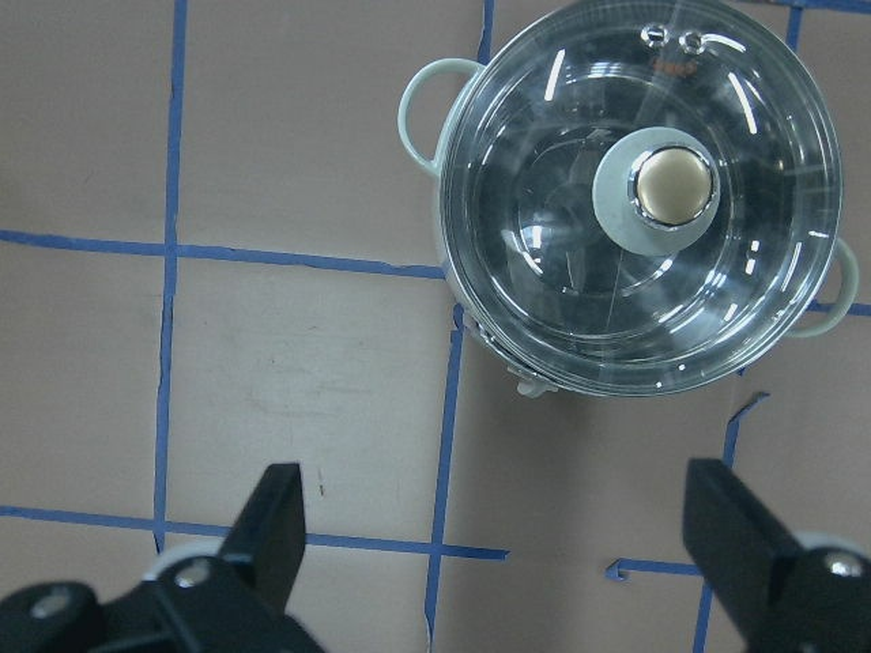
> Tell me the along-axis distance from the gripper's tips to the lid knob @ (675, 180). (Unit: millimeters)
179mm
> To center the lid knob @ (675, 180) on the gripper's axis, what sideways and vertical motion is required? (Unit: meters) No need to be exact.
right 0.10m, up 0.08m
